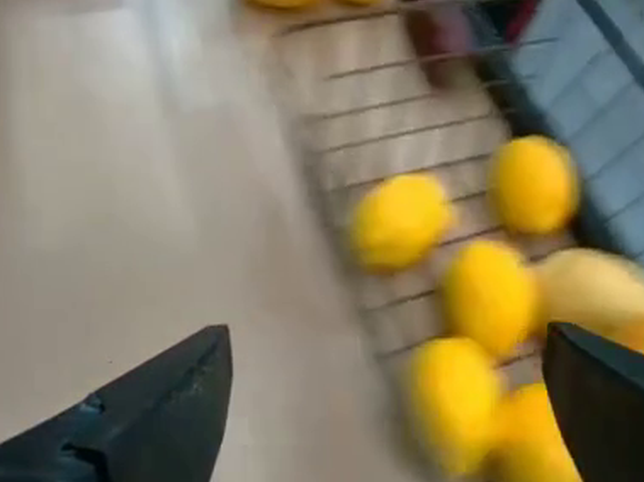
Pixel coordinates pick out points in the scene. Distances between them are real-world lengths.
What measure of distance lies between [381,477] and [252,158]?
0.216 meters

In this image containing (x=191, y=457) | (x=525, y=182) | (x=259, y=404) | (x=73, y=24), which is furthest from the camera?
(x=73, y=24)

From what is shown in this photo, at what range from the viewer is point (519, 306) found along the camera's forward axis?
29.8cm

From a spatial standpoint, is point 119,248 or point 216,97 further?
point 216,97

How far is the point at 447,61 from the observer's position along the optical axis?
42.6 centimetres

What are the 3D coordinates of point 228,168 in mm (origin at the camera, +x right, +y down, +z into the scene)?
(-62, -48, 370)

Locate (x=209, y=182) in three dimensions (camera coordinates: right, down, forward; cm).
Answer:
(-7.3, -3.8, 36.4)

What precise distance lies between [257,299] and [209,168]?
97 millimetres

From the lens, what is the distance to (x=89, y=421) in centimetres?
6.7

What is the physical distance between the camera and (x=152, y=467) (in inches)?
2.79

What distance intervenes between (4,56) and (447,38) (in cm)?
31.3

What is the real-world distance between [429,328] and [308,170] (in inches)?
5.20

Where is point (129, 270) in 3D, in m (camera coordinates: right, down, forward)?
(-0.114, 0.018, 0.330)

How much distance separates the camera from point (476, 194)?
0.388 metres

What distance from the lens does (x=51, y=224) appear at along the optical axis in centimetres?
33.7

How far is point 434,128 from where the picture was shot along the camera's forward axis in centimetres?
40.8

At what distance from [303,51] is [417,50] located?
0.293 feet

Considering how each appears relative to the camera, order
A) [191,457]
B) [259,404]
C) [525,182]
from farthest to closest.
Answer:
[525,182] → [259,404] → [191,457]

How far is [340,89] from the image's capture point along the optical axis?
412 millimetres

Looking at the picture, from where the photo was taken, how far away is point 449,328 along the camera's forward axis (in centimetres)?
32.2

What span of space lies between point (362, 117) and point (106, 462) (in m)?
0.365

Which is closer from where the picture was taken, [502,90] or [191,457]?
[191,457]
